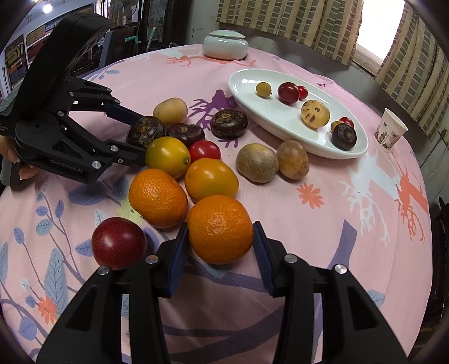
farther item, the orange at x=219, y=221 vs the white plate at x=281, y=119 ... white plate
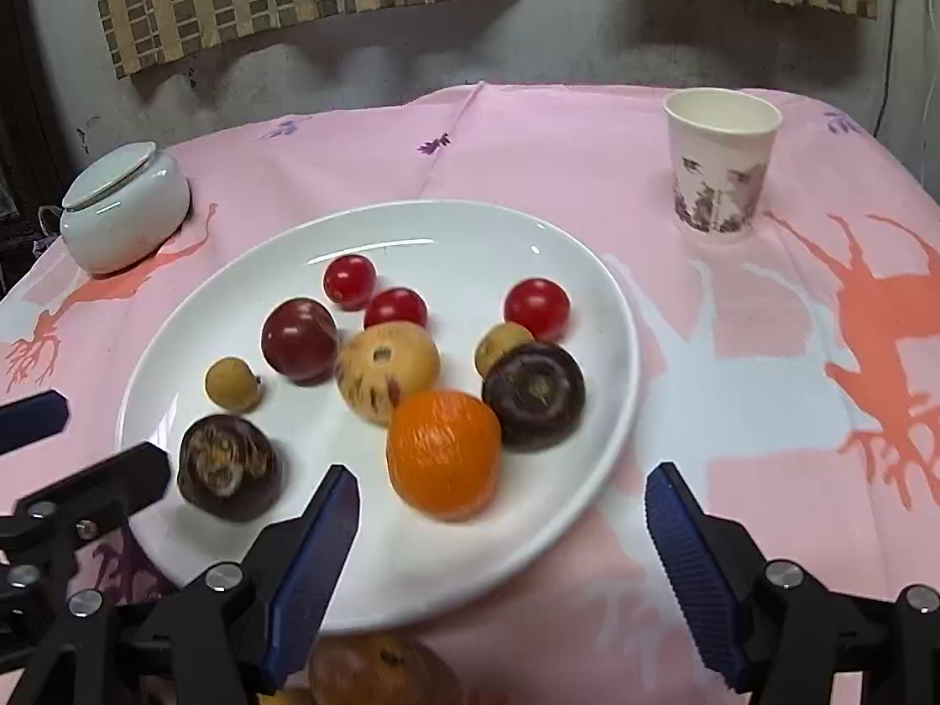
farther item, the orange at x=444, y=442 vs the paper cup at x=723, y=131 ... paper cup
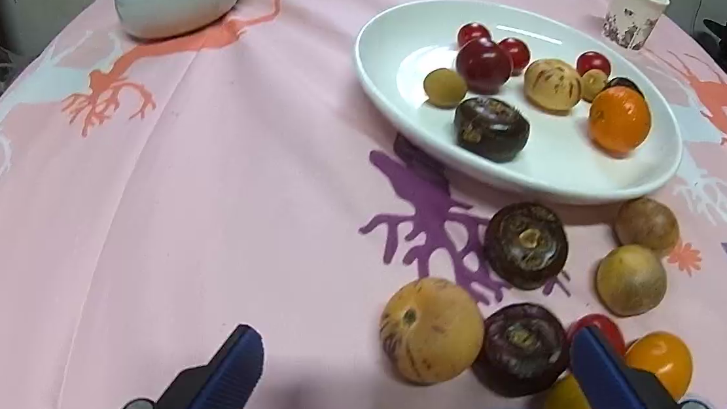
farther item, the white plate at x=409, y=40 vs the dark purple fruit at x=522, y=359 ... white plate
